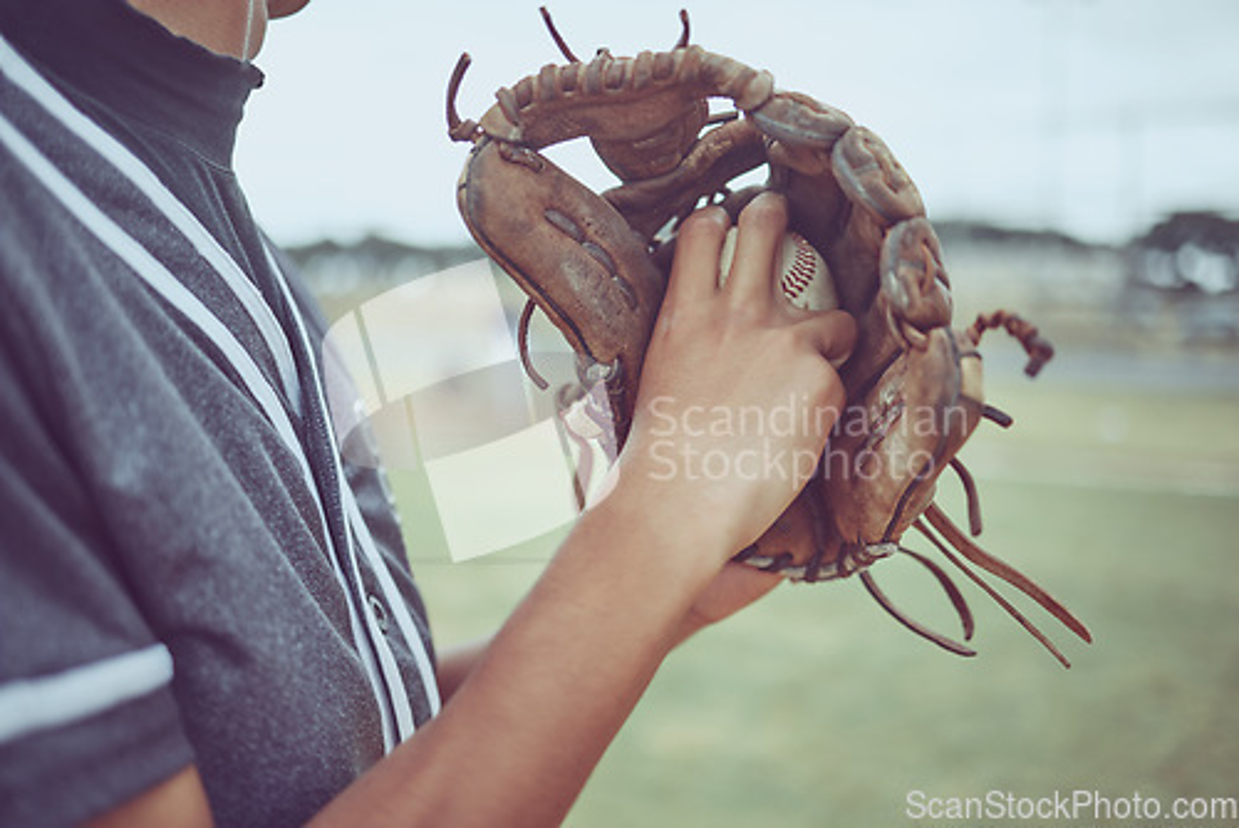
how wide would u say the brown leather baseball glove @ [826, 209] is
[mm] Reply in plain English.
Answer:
The estimated width of the brown leather baseball glove @ [826, 209] is 193 millimetres.
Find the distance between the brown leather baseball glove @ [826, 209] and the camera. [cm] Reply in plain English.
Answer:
Measured from the camera, the brown leather baseball glove @ [826, 209] is 70.4 centimetres away.
